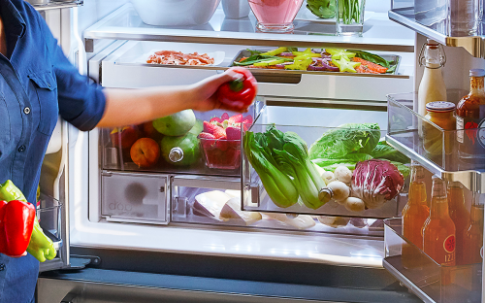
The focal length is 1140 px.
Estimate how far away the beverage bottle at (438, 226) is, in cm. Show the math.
Opposite edges: (439, 177), (438, 264)
True size ≈ 17.7 cm
Apparent size = √((439 - 438)² + (264 - 177)²) = 87 px
Distance from the camera = focal length × true size / apparent size = 1140 × 17.7 / 87 = 231.9 cm
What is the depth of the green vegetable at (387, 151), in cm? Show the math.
Opposite edges: (379, 141), (409, 163)
True size ≈ 8.3 cm
Apparent size = √((409 - 379)² + (163 - 141)²) = 37 px
Distance from the camera = focal length × true size / apparent size = 1140 × 8.3 / 37 = 255.7 cm
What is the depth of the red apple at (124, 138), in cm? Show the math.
Opposite edges: (109, 135), (139, 135)
True size ≈ 7.4 cm
Apparent size = 139 - 109 = 30 px
Distance from the camera = focal length × true size / apparent size = 1140 × 7.4 / 30 = 281.2 cm
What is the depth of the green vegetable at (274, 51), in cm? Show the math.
Opposite edges: (262, 55), (285, 47)
True size ≈ 6.3 cm
Apparent size = √((285 - 262)² + (55 - 47)²) = 24 px
Distance from the camera = focal length × true size / apparent size = 1140 × 6.3 / 24 = 299.2 cm
